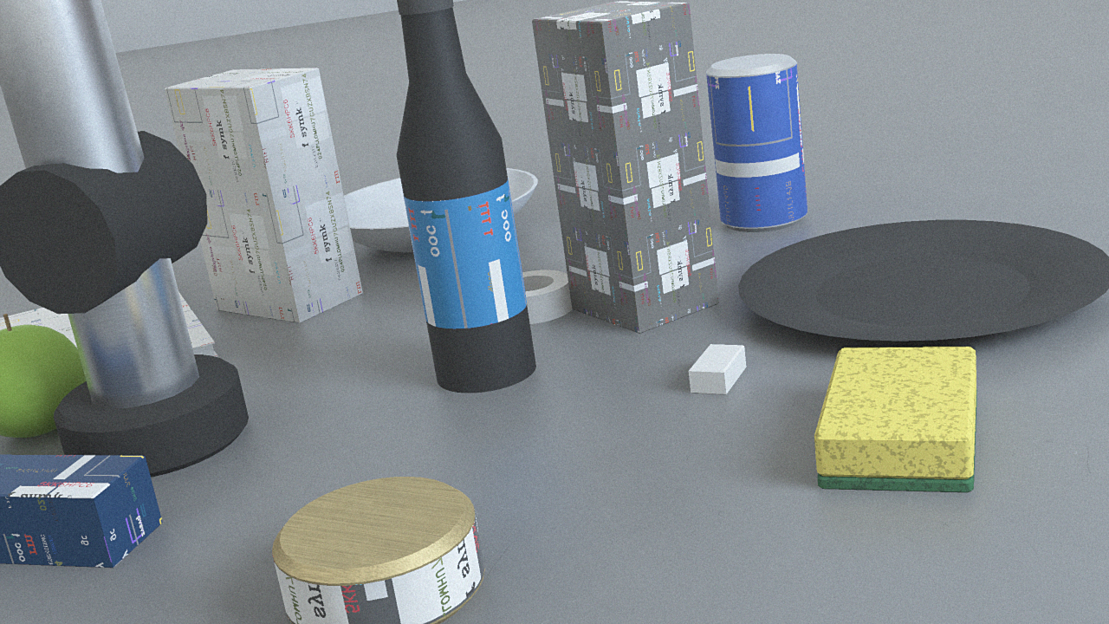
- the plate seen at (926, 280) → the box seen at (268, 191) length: 44 cm.
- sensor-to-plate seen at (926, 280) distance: 81 cm.
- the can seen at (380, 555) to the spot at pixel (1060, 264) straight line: 48 cm.
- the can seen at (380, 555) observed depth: 51 cm.
